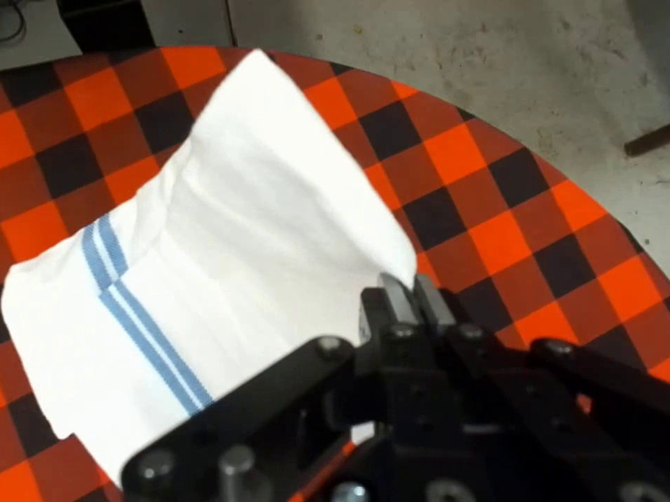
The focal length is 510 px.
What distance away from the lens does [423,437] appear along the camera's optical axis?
8.7cm

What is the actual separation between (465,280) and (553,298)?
0.070 m

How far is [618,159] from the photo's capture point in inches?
50.75

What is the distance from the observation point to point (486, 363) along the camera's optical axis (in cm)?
11.8

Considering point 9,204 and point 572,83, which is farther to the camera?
point 572,83

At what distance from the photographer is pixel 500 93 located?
1282mm

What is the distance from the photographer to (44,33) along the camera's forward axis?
47.68 inches

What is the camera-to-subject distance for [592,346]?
40.2 centimetres

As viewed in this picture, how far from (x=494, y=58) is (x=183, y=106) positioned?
3.621 feet

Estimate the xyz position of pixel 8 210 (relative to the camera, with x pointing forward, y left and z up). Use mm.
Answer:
(365, 240, 30)

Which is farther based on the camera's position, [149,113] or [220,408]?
[149,113]

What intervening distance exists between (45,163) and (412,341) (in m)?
0.353

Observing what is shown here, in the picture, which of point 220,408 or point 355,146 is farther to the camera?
point 355,146

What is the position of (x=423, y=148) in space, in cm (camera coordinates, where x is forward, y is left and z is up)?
(41.3, -7.0, 8.2)

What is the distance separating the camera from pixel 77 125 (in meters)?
0.381

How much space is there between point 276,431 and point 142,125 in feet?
1.136

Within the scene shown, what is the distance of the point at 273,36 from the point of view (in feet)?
4.108
